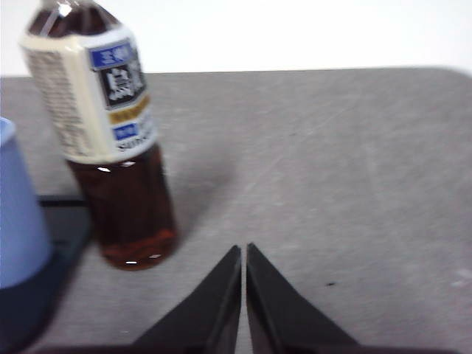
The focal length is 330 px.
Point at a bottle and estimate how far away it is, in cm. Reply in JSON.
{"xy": [81, 53], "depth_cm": 16.9}
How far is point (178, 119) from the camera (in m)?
0.487
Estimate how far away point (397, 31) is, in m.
0.634
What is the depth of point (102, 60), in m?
0.175
